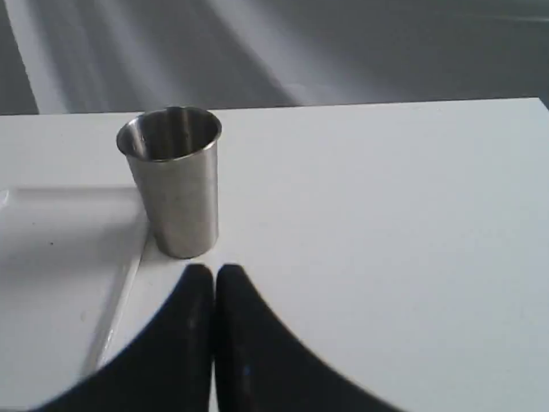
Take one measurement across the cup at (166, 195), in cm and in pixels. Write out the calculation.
Actual size ≈ 13.7 cm
Edges: (165, 253), (169, 107)
Apparent size = √((169 − 165)² + (253 − 107)²) = 146 px
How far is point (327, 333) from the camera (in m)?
0.404
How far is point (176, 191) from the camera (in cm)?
42.6
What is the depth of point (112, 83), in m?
1.032
